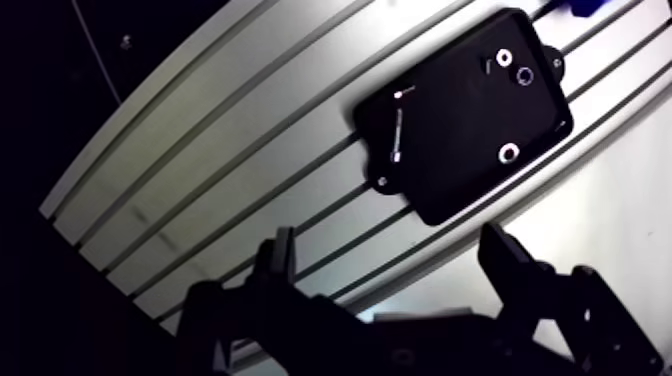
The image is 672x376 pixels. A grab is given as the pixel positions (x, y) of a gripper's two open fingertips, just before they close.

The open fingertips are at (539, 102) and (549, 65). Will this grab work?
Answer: No

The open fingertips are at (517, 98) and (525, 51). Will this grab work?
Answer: Yes

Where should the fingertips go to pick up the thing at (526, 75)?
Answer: [[515, 93], [525, 56]]

